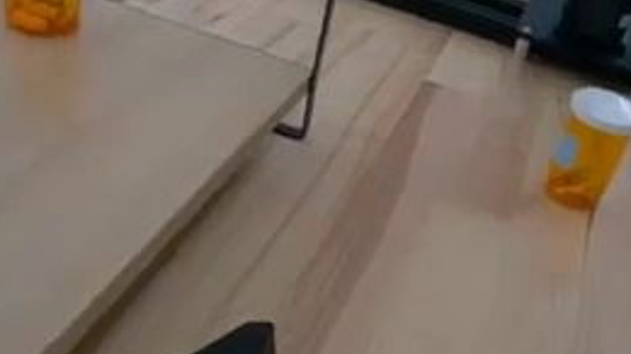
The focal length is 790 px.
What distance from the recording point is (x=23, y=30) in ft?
1.496

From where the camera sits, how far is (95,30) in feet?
1.551

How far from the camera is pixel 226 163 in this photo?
1.278 ft

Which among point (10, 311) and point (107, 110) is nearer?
point (10, 311)

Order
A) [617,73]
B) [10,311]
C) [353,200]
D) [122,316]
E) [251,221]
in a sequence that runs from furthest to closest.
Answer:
1. [617,73]
2. [353,200]
3. [251,221]
4. [122,316]
5. [10,311]

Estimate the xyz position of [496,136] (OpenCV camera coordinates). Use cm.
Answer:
(12.9, -2.8, 54.9)

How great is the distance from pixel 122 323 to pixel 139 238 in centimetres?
4.5

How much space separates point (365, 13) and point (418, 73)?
109mm

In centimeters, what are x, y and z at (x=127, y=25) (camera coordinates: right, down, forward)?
(-10.8, -8.8, 48.6)

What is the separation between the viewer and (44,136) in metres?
0.378

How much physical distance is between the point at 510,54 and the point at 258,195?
32.6 centimetres

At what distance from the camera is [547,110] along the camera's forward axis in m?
0.597

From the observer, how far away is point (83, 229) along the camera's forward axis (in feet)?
1.081

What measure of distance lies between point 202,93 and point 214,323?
0.135 metres

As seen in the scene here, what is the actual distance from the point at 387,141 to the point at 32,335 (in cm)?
28.8

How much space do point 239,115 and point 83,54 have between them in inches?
3.64

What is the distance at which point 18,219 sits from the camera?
0.329m

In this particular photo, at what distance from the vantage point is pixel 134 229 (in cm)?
33.5

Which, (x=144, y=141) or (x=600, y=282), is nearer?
(x=144, y=141)

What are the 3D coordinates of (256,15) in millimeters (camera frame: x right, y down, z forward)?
(-45, -127, 647)

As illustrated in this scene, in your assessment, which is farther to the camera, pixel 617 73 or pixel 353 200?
pixel 617 73

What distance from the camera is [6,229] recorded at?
32.2 centimetres

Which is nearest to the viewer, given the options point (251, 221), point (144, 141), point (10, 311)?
point (10, 311)
